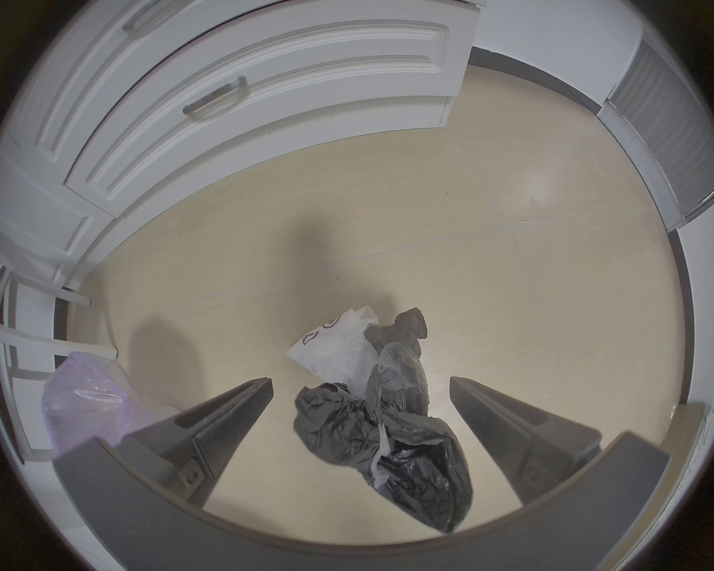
<question>Compute the depth of the point at x=196, y=202 in camera coordinates. A rough figure will do.</question>
<answer>13 inches</answer>
<question>Of the point at x=282, y=178 and the point at x=376, y=265, which sits deeper in the scene?</question>
<answer>The point at x=282, y=178</answer>
<question>How far off is the point at x=210, y=294 from whoever took this picture? A rough figure will do.</question>
<answer>11 inches</answer>
